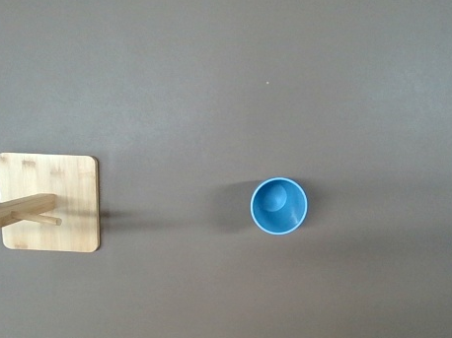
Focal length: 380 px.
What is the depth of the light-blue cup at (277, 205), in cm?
60.4
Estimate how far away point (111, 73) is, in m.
0.597
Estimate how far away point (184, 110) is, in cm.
60.7
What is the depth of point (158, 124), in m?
0.612
